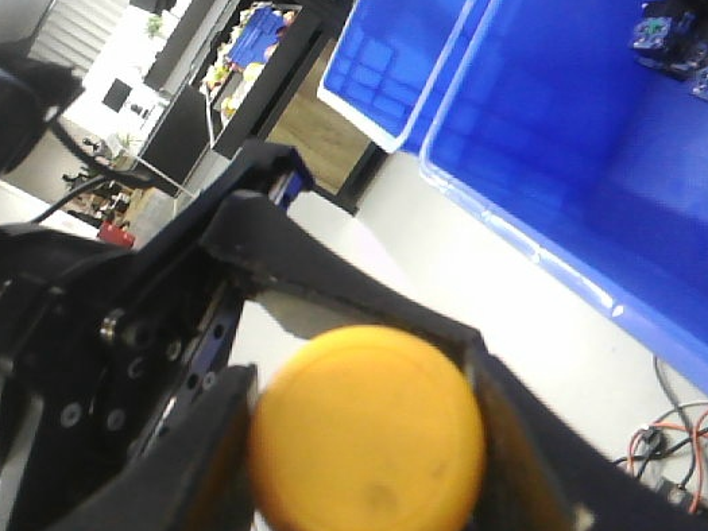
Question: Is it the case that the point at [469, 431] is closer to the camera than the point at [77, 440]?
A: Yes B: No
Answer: A

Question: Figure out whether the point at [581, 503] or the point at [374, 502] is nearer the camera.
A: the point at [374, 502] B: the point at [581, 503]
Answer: B

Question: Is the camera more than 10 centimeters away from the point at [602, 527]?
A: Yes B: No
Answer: B

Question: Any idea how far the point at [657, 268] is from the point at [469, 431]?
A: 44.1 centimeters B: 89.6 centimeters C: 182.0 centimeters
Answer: A

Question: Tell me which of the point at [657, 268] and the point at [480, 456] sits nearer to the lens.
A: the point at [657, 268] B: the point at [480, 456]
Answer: B

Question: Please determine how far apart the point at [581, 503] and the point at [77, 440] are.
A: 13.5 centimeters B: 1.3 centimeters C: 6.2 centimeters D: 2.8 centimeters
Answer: A

